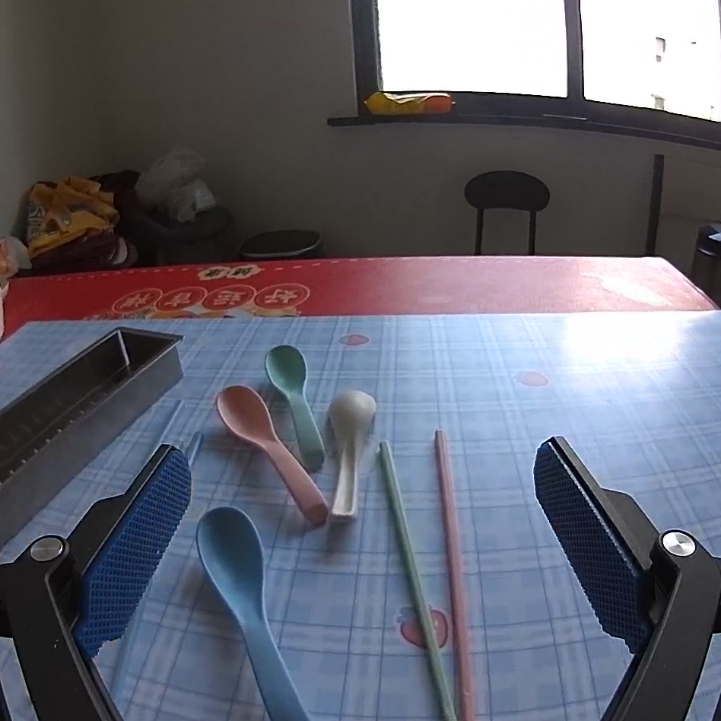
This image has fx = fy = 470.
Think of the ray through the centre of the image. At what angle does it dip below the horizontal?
around 31 degrees

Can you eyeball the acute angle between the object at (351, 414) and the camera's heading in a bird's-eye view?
around 10 degrees

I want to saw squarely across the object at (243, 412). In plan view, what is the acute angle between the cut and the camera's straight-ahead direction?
around 57 degrees

